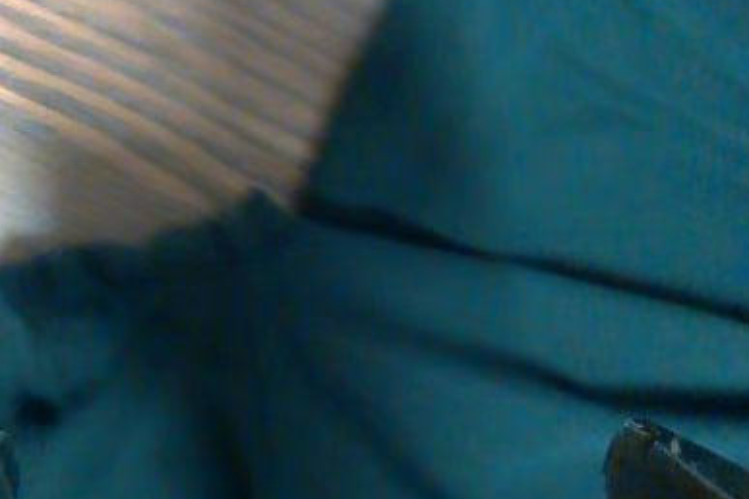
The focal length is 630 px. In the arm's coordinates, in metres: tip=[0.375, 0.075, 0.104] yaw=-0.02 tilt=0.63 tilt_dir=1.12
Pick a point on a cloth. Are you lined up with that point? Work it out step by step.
Cloth: pixel (316, 393)
Going straight down, the gripper lands at: (206, 372)
Gap right in the image ≈ 0.037 m
Gap up in the image ≈ -0.007 m
Image right, in the arm's axes = (cos(yaw), sin(yaw)) = (cos(-0.02), sin(-0.02)) = (1.000, -0.020)
Image up, in the arm's axes = (-sin(yaw), cos(yaw)) = (0.020, 1.000)
Move = gap right · image right + gap up · image up = 0.037 · (1.000, -0.020) + (-0.007) · (0.020, 1.000) = (0.037, -0.008) m
New position = tip + move = (0.375, 0.075) + (0.037, -0.008) = (0.412, 0.067) m
Distance to move = √(0.037² + (-0.008)²) = 0.038 m
Lined up (within 0.02 m)? 0.038 ≥ 0.02, so no
